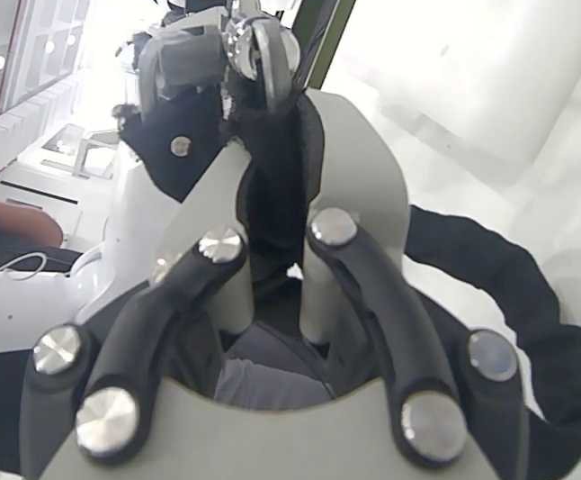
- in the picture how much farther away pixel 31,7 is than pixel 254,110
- 4993mm
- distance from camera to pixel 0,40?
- 4992mm
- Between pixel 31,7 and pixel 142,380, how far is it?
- 6864mm
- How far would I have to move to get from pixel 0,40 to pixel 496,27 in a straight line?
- 6597mm
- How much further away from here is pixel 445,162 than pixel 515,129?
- 92mm
